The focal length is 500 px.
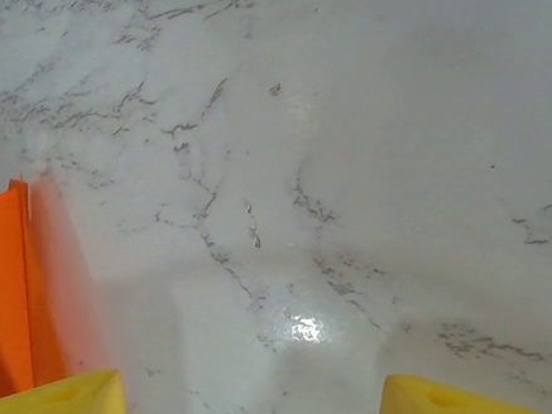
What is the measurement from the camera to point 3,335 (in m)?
0.186

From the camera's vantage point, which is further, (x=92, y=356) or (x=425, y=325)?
(x=92, y=356)

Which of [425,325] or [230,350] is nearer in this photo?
[425,325]

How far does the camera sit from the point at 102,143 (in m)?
0.188

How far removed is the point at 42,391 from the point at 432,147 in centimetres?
9.5

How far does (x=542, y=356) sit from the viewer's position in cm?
10.1

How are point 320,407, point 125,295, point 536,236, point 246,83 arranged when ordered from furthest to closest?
point 125,295, point 246,83, point 320,407, point 536,236

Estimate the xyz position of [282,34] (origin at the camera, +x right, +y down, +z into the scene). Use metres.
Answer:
(0.002, -0.050, 0.146)

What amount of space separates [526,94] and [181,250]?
0.105 metres

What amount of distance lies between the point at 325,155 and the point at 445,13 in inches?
1.75

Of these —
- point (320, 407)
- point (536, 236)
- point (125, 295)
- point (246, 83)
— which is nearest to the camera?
point (536, 236)

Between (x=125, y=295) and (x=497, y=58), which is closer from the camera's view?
(x=497, y=58)

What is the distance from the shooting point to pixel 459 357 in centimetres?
11.0

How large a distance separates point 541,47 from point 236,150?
8.2 cm

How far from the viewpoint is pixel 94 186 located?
188 mm

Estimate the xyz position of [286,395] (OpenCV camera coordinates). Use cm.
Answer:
(0.3, 5.0, 13.2)

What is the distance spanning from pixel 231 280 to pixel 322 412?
4.4 cm

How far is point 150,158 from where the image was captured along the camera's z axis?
0.172 metres

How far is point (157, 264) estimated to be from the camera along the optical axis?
0.540ft

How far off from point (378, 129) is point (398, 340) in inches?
2.02

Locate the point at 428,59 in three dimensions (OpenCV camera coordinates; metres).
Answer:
(0.036, -0.035, 0.121)

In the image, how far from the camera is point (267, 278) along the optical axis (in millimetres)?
140

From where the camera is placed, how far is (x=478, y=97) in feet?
0.372
